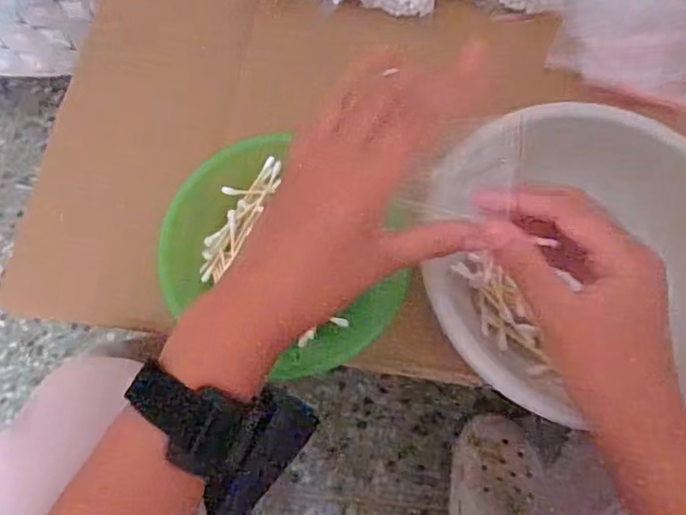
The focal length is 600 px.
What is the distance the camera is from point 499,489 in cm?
73.8

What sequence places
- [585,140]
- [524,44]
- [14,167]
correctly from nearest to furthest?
[585,140], [524,44], [14,167]

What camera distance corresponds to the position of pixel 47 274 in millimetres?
896

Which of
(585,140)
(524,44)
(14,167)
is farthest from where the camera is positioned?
(14,167)

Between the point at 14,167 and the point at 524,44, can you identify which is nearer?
the point at 524,44

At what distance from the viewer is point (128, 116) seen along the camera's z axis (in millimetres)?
906

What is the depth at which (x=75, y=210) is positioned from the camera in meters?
0.918

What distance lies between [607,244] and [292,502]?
0.611 m

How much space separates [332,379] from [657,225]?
51.5 cm

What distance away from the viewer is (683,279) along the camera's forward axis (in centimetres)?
40.0

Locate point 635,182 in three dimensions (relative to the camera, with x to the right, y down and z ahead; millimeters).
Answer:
(192, -52, 418)

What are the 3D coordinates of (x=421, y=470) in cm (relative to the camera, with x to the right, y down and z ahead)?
(9.7, 27.0, 81.3)

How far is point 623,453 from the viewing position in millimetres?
306

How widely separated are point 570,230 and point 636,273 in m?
0.035

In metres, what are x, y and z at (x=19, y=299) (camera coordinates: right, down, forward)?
(-0.486, 0.062, 0.870)

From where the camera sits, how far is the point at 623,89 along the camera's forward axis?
47.5 centimetres

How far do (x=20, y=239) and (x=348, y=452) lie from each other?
57.7cm

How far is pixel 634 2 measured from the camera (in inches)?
18.85

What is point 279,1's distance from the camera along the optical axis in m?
0.509

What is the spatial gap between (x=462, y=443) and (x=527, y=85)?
478mm

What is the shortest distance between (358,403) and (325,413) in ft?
0.158
